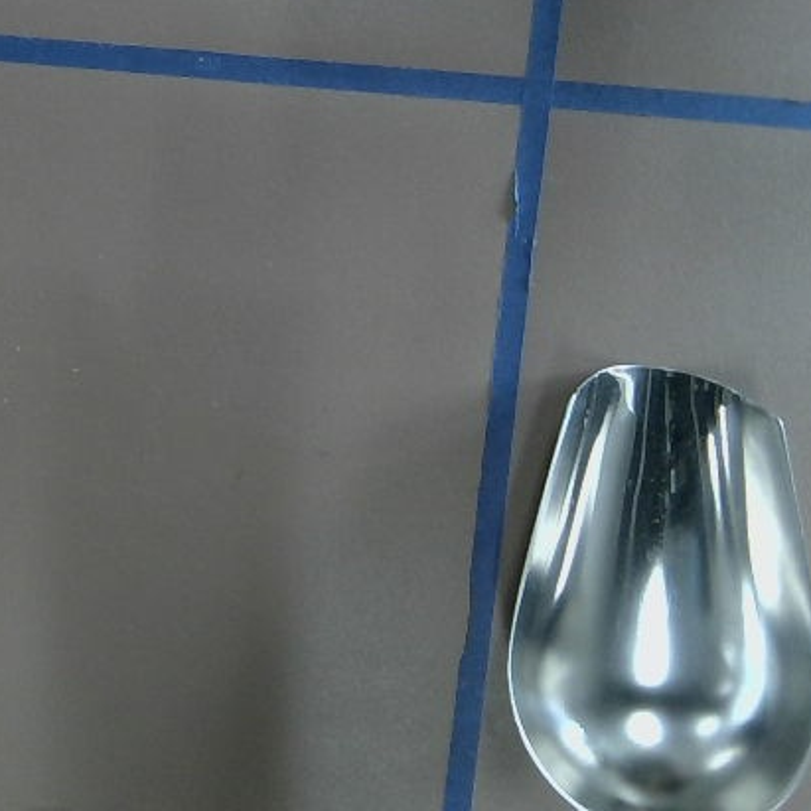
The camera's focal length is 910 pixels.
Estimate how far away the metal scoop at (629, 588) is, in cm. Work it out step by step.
True size ≈ 9.5 cm
Edges: (519, 588), (810, 588)
Apparent size = 810 - 519 = 291 px
Distance = focal length · true size / apparent size = 910 · 9.5 / 291 = 29.7 cm
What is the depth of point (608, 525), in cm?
31.4
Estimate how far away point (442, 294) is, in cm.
32.9
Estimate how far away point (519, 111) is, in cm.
32.6
